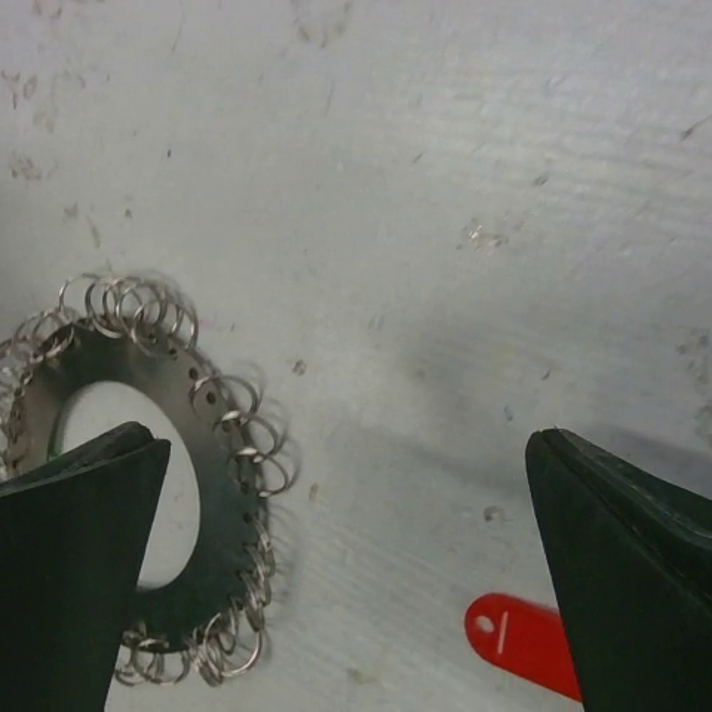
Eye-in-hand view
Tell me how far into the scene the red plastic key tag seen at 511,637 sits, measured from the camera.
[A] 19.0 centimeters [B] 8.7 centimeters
A
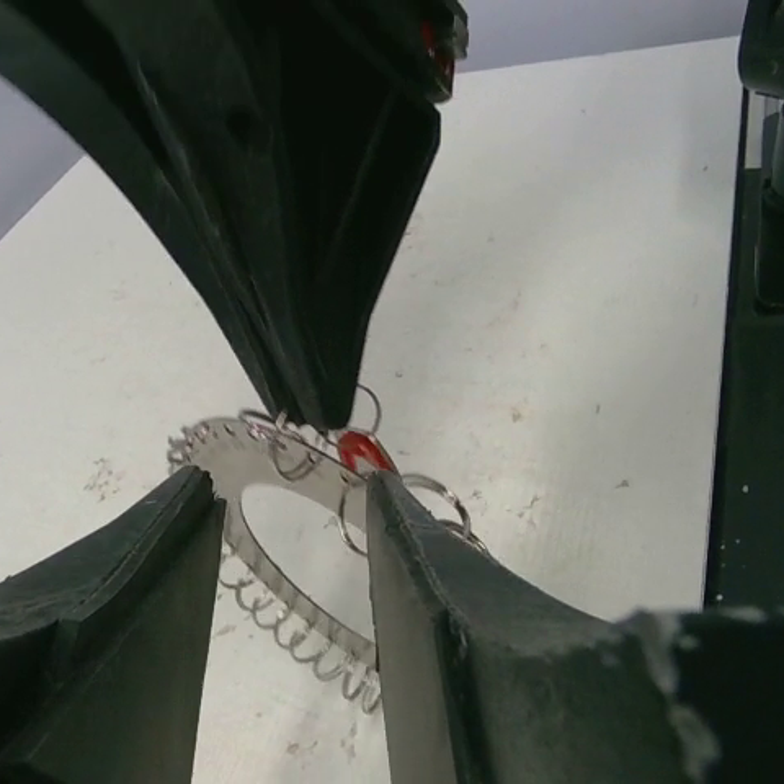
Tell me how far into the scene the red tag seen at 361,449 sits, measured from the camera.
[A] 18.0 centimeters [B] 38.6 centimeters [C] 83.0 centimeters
A
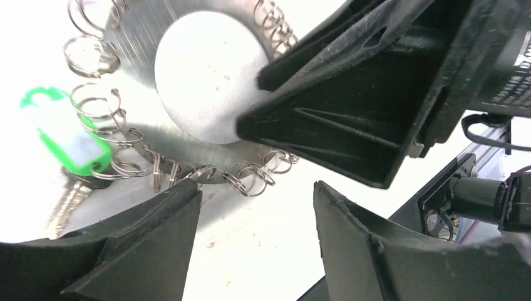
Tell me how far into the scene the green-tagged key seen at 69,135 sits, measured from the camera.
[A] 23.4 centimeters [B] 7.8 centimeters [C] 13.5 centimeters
C
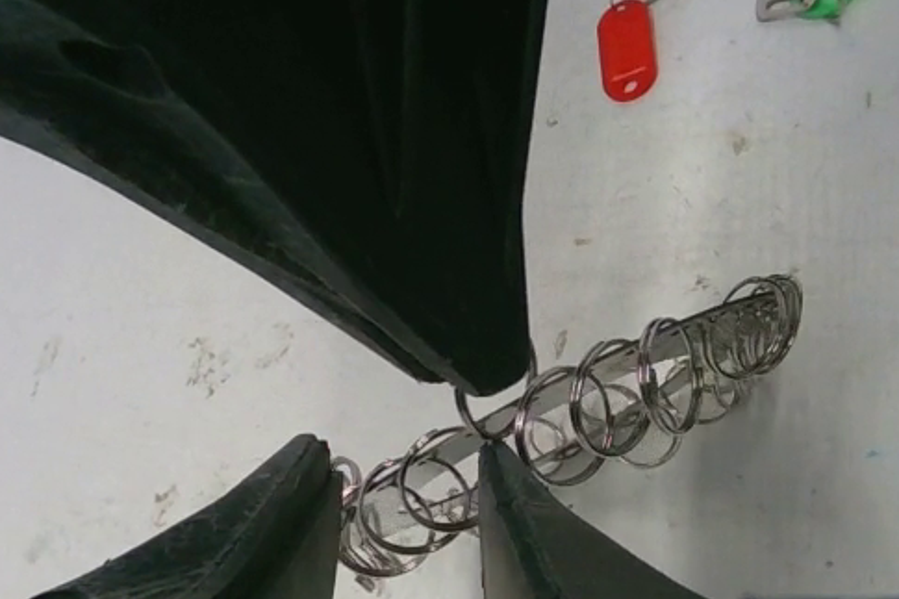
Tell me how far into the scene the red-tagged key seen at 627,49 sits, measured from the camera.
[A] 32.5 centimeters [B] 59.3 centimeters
A
